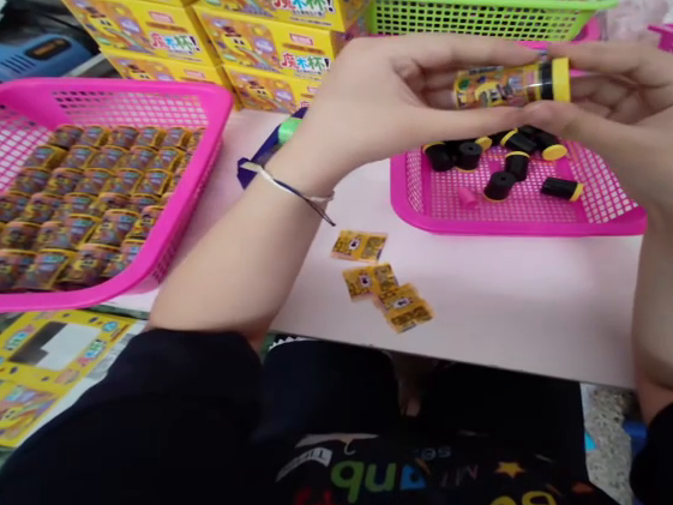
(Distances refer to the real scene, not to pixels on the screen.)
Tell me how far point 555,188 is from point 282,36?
38.8 cm

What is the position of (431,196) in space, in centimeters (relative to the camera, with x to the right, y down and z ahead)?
(11.3, -8.8, 43.8)

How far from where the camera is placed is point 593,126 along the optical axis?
0.497 ft

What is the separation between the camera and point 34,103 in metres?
0.512

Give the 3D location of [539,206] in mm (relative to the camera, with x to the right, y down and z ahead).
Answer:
(242, -70, 413)

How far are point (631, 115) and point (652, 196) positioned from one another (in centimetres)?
6.2

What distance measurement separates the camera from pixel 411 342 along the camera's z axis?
36.9 cm

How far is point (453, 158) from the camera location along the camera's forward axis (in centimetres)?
44.6

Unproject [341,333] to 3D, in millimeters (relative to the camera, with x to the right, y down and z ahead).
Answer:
(9, 99, 385)

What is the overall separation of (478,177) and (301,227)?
0.951ft

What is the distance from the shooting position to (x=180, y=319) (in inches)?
12.00

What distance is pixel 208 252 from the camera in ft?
0.900

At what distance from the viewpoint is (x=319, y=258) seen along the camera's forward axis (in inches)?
16.73

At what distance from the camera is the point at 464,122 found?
6.68 inches

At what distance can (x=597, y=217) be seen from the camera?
387 millimetres

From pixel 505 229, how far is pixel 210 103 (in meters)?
0.387
